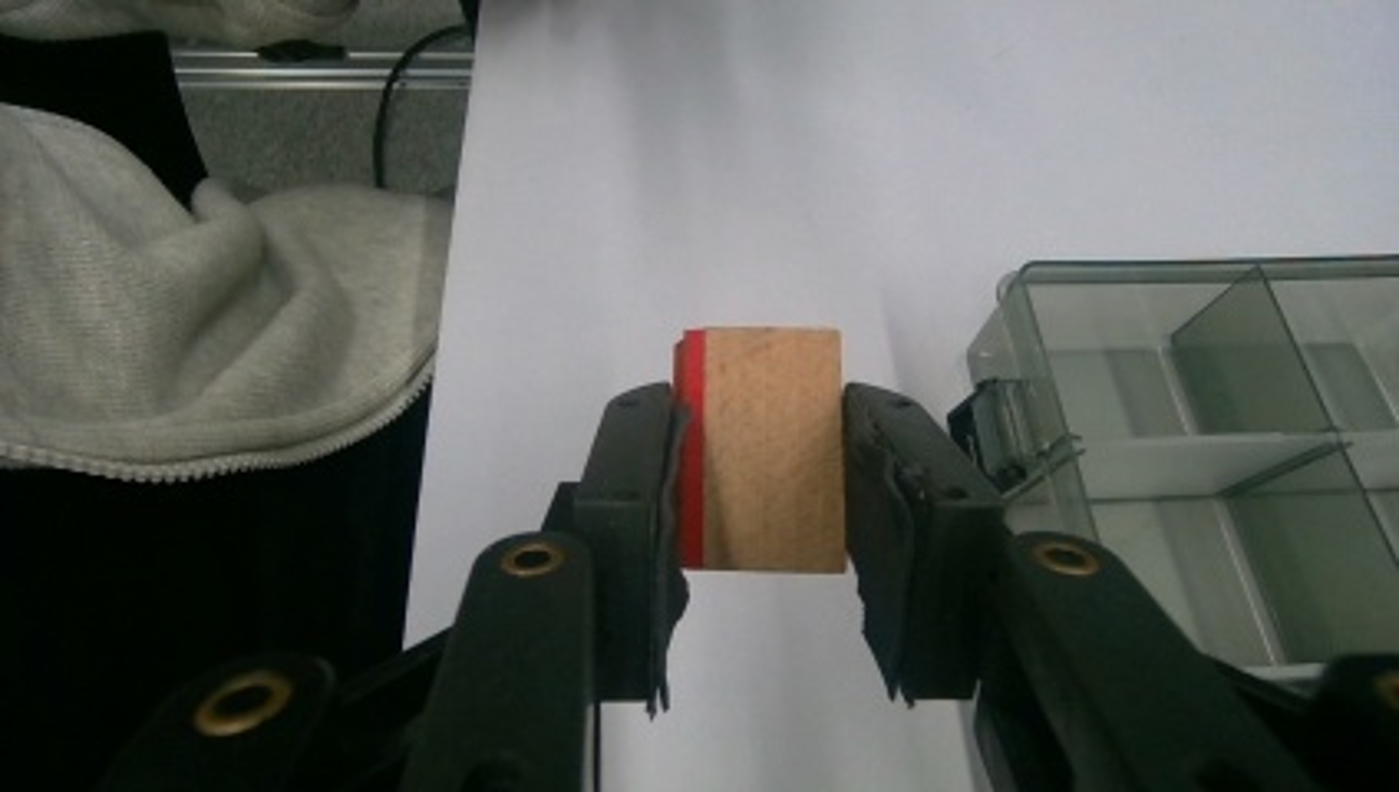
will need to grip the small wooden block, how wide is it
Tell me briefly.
Close to 19 mm.

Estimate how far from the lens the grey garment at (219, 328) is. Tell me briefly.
That's 226 mm.

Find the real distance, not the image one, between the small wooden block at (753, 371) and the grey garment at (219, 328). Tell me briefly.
Close to 211 mm.

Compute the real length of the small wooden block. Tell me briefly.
Best guess, 29 mm.

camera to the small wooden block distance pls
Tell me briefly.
About 88 mm.

